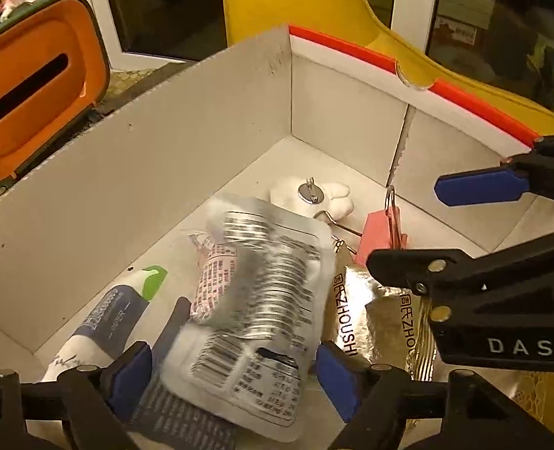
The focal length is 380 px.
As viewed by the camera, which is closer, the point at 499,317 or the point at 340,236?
the point at 499,317

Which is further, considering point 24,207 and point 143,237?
point 143,237

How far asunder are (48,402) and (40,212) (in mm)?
120

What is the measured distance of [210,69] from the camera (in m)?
0.215

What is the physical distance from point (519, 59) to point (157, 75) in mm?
1036

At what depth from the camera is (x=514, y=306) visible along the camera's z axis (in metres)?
0.089

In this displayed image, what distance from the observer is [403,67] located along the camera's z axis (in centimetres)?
41.1

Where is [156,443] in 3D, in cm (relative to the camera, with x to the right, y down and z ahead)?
(-4.4, 8.2, 12.0)

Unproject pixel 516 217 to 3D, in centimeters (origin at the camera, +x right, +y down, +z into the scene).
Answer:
(16.0, -0.9, 21.5)

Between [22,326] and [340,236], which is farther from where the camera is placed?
[340,236]

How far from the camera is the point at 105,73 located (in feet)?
1.122

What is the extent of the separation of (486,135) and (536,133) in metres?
0.032

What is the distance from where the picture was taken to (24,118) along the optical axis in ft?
0.903

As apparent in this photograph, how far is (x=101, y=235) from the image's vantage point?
0.206 meters

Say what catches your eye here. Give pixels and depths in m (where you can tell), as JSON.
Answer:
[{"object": "orange-and-green tissue box", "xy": [17, 89], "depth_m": 0.258}, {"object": "silver snack packet", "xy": [264, 306]}, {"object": "white cardboard box", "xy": [148, 165], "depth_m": 0.213}, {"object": "crinkled foil pouch", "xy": [370, 326], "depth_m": 0.177}, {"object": "green cap", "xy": [154, 282], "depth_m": 0.180}]

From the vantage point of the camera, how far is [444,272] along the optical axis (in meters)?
0.123

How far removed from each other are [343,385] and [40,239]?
0.532 ft

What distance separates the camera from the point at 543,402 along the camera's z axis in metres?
0.184
